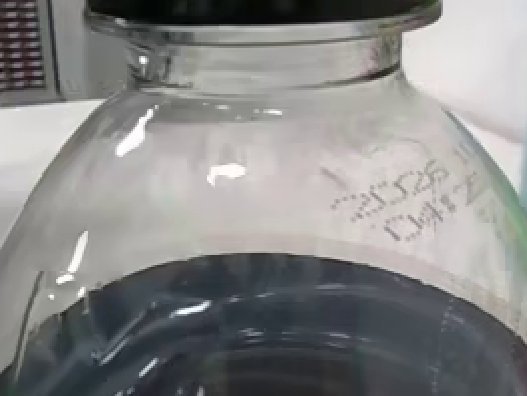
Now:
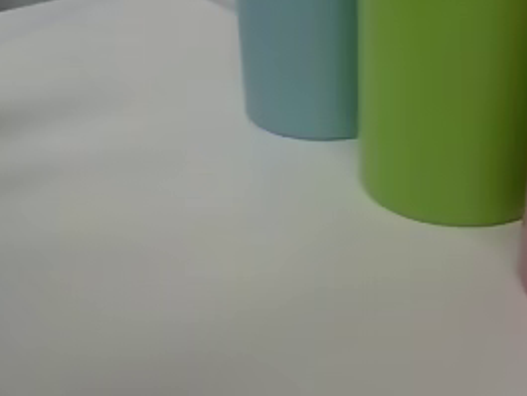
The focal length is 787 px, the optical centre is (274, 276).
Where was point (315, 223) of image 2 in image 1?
out of view
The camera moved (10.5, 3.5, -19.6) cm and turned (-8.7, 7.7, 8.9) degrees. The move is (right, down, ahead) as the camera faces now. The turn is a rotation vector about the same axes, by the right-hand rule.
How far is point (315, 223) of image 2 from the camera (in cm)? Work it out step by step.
In image 1: out of view, so can't triangulate
Estimated depth ~ 56.5 cm
